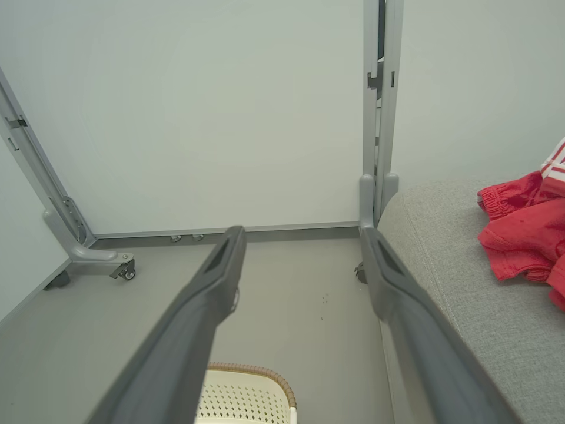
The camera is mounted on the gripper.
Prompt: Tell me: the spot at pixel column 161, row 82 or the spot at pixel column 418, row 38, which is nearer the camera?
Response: spot at pixel column 418, row 38

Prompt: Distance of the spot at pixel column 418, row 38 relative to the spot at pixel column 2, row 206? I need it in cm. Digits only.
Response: 110.1

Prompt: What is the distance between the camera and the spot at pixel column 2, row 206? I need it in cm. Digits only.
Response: 73.8

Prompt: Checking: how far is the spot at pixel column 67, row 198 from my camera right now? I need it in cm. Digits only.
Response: 96.5

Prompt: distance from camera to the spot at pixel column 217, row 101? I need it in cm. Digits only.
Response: 75.7

